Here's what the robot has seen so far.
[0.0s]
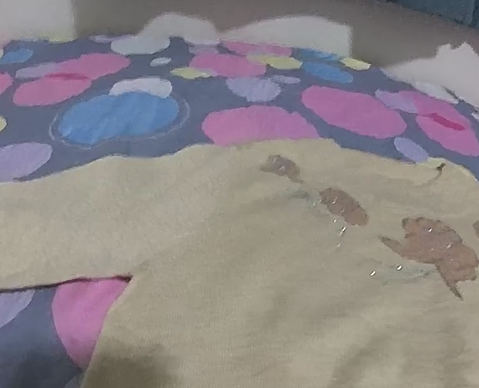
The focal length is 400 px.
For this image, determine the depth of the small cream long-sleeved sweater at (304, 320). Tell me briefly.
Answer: Close to 8.4 inches.
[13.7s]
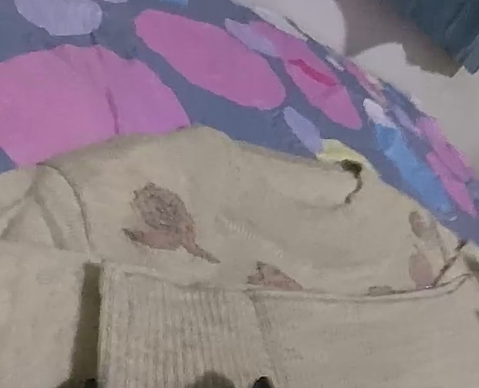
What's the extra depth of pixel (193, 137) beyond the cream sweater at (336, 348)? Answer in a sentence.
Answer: The gap is 1.9 inches.
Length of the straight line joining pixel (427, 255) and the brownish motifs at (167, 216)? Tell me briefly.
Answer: Looks like 9.4 inches.
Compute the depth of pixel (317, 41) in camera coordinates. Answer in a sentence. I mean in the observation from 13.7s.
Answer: Its depth is about 26.1 inches.
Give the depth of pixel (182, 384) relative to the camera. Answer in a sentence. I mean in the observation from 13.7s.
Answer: The camera is 4.5 inches from pixel (182, 384).
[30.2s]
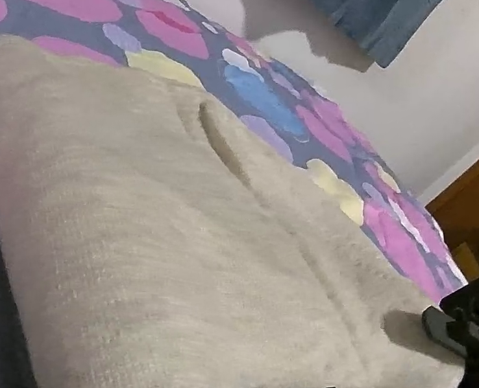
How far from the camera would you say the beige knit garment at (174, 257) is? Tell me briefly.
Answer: 4.5 inches or so.
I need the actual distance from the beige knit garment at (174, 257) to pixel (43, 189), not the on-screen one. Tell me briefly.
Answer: Close to 1.7 inches.
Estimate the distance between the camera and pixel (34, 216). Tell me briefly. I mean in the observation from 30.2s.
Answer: Somewhere near 4.0 inches.
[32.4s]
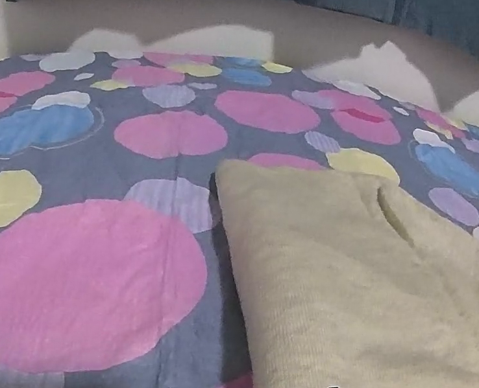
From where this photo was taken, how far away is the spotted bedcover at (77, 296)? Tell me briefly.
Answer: Close to 7.7 inches.
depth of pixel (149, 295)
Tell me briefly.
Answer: Close to 8.1 inches.
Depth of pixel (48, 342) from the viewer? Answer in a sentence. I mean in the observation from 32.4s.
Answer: I'd estimate 6.4 inches.
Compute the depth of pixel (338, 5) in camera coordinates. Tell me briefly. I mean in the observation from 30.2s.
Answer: Roughly 31.4 inches.
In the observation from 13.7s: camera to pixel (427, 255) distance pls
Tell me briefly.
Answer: Somewhere near 12.2 inches.
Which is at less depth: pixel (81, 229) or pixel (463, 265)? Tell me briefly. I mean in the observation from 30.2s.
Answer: Looks like pixel (81, 229).
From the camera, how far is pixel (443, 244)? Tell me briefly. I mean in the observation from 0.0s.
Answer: Around 11.9 inches.
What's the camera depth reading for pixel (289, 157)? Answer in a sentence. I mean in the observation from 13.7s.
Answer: I'd estimate 10.8 inches.
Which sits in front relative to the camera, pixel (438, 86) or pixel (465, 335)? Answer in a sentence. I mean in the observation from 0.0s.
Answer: It looks like pixel (465, 335) is nearer.
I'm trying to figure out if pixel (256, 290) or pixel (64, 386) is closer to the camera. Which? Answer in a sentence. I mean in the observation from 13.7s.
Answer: Pixel (64, 386) is in front.
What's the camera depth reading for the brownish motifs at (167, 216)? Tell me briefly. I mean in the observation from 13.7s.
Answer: Somewhere near 6.7 inches.
